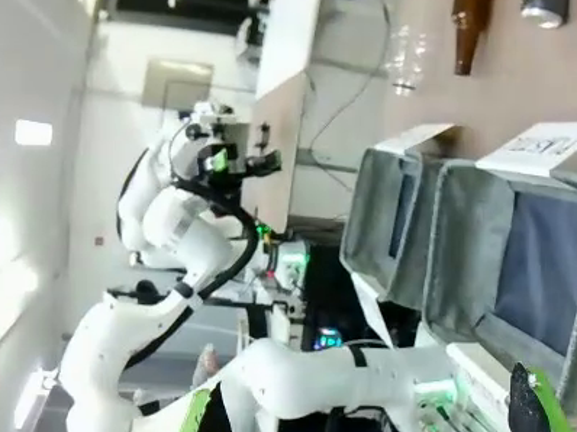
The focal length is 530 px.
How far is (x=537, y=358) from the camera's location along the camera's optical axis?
52.7cm

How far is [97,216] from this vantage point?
17.615 ft

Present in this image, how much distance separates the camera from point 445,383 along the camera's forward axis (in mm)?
919

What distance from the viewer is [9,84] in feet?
11.384

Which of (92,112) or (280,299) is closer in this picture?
(280,299)

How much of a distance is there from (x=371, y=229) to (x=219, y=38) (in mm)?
4888

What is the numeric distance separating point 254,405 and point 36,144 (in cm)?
394.7

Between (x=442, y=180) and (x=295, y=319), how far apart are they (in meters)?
1.532

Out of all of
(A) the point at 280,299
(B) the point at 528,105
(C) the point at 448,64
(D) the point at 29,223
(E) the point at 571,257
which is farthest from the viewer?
(D) the point at 29,223

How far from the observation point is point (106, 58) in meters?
5.182

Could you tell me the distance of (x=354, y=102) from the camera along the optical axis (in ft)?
9.165

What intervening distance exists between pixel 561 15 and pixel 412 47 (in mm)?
458

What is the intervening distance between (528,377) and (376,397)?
2.831 feet

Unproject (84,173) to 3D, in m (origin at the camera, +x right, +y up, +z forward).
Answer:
(-2.142, 0.476, 5.278)

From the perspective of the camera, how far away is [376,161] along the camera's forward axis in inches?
37.37

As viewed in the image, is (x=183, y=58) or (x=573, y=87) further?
(x=183, y=58)

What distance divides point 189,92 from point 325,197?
3.294 meters

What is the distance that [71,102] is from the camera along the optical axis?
5.001 metres

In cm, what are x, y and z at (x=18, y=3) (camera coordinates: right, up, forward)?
(-205.4, 162.1, 340.5)

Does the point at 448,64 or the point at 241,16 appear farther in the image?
the point at 241,16

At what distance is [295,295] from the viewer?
2023 mm

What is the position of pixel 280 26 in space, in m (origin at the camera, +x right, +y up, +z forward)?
(-0.057, 0.992, 2.658)

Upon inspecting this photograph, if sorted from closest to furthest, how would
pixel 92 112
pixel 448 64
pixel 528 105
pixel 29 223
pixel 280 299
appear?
pixel 528 105 < pixel 448 64 < pixel 280 299 < pixel 29 223 < pixel 92 112
